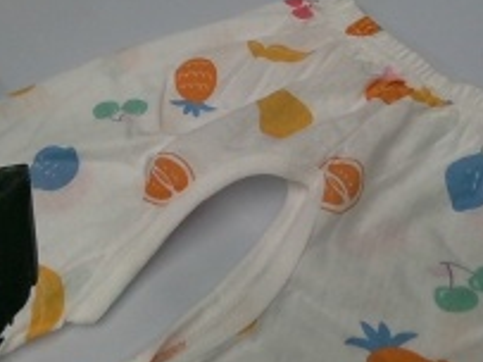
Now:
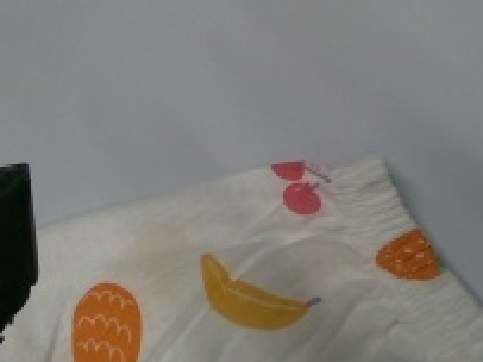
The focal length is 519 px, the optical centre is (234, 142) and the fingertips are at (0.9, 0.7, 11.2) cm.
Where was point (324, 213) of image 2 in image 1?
[315, 17]
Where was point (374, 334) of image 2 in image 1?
[346, 59]
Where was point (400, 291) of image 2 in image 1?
[360, 42]
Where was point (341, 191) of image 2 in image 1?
[324, 5]
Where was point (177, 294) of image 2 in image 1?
[235, 56]
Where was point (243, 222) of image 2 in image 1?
[270, 26]
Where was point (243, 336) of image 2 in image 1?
[276, 66]
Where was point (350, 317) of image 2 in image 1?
[331, 54]
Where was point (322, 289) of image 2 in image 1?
[316, 46]
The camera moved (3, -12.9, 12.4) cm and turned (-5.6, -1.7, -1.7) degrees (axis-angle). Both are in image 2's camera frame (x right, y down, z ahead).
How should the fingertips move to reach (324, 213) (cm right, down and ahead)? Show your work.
Match in image 1: (315, 17)
Lens distortion: small
With the camera's turn undone = (315, 17) rotated by (5.6, 1.7, 1.7) degrees = (338, -36)
Shift in y = -36 - 213 = -249 px
Pixels from centre = -36 - 142 = -178 px
Depth = (focal length × move down - pixels from centre × move ahead) / shift = (519 × (-12.9) - (-178) × 12.4) / (-249) = (-6695.1 - (-2207.2)) / (-249) = -4487.9 / (-249) = 18.0 cm
Right of the camera = (x - centre x) × depth / focal length = (324 - 234) × 18.0 / 519 = 3.1 cm
Down from the camera = (y - centre y) × depth / focal length = (213 - 142) × 18.0 / 519 = 2.5 cm
From the fingertips = (right, down, depth) - fingertips = (3.1, 2.5, 18.0) - (0.9, 0.7, 11.2) = (2.2, 1.8, 6.8) cm
Between the fingers? no
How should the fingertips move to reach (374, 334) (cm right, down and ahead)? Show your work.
Match in image 1: (346, 59)
Lens distortion: small
With the camera's turn undone = (346, 59) rotated by (5.6, 1.7, 1.7) degrees = (368, 9)
Shift in y = 9 - 334 = -325 px
Pixels from centre = 9 - 142 = -133 px
Depth = (focal length × move down - pixels from centre × move ahead) / shift = (519 × (-12.9) - (-133) × 12.4) / (-325) = (-6695.1 - (-1649.2)) / (-325) = -5045.9 / (-325) = 15.5 cm
Right of the camera = (x - centre x) × depth / focal length = (374 - 234) × 15.5 / 519 = 4.2 cm
Down from the camera = (y - centre y) × depth / focal length = (334 - 142) × 15.5 / 519 = 5.7 cm
From the fingertips = (right, down, depth) - fingertips = (4.2, 5.7, 15.5) - (0.9, 0.7, 11.2) = (3.3, 5.0, 4.3) cm
Between the fingers? no
